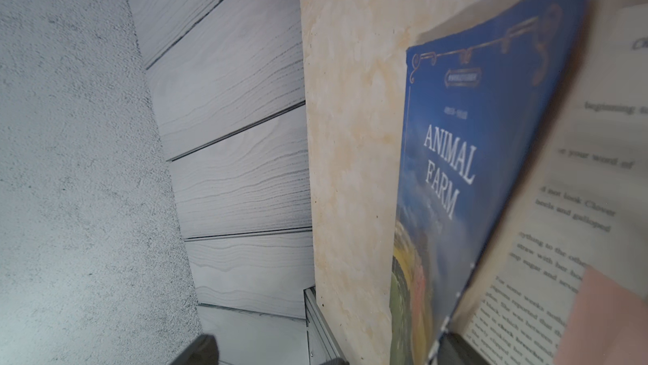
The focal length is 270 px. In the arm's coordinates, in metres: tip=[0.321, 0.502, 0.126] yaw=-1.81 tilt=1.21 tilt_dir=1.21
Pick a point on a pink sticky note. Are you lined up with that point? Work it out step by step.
Pink sticky note: at (632, 364)
Going straight down, the gripper lands at: (543, 269)
Offset right in the picture ≈ 0.035 m
Offset up in the picture ≈ -0.017 m
Picture right, in the arm's axes = (cos(yaw), sin(yaw)) = (cos(-1.81), sin(-1.81)) = (-0.237, -0.972)
Picture up, in the arm's axes = (-sin(yaw), cos(yaw)) = (0.972, -0.237)
Move = offset right * picture right + offset up * picture up = 0.035 * (-0.237, -0.972) + (-0.017) * (0.972, -0.237) = (-0.025, -0.030) m
Goal = tip + move = (0.321, 0.502) + (-0.025, -0.030) = (0.296, 0.472) m
Distance to move = sqrt((-0.025)^2 + (-0.030)^2) = 0.039 m
Lined up (within 0.02 m)? 0.039 >= 0.02, so no
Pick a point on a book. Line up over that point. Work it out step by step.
Book: at (483, 77)
Going straight down, the gripper lands at: (543, 269)
Offset right in the picture ≈ -0.048 m
Offset up in the picture ≈ 0.079 m
Picture right, in the arm's axes = (cos(yaw), sin(yaw)) = (cos(-1.81), sin(-1.81)) = (-0.237, -0.972)
Picture up, in the arm's axes = (-sin(yaw), cos(yaw)) = (0.972, -0.237)
Move = offset right * picture right + offset up * picture up = -0.048 * (-0.237, -0.972) + 0.079 * (0.972, -0.237) = (0.088, 0.028) m
Goal = tip + move = (0.321, 0.502) + (0.088, 0.028) = (0.409, 0.530) m
Distance to move = sqrt(0.088^2 + 0.028^2) = 0.092 m
Lined up before the move (within 0.02 m)? 0.092 >= 0.02, so no
